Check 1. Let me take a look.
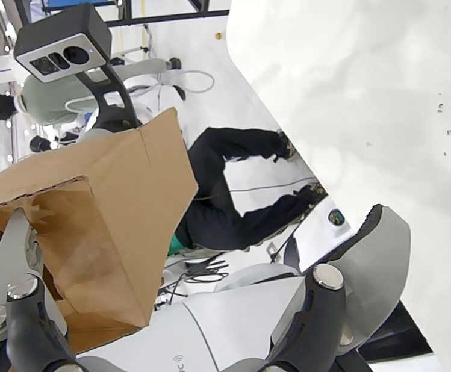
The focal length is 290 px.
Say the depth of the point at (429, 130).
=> 26.4 cm
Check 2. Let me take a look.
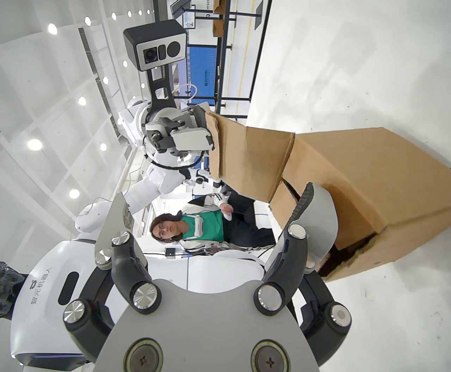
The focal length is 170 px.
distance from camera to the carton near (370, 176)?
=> 8.1 cm
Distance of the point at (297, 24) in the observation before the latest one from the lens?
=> 36.4 cm
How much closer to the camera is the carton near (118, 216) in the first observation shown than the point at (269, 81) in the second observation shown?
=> 25.3 cm
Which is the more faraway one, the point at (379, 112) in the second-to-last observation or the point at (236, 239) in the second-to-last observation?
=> The point at (236, 239) in the second-to-last observation
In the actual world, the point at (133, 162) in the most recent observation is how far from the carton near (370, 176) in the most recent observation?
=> 545.8 cm
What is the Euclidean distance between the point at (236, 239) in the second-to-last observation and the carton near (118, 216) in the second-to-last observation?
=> 105.9 cm
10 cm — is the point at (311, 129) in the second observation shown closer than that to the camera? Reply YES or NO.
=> NO
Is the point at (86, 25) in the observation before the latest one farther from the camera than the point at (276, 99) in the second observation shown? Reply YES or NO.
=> NO
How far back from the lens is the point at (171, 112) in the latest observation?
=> 22.7 cm
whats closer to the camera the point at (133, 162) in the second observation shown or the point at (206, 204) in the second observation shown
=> The point at (206, 204) in the second observation shown
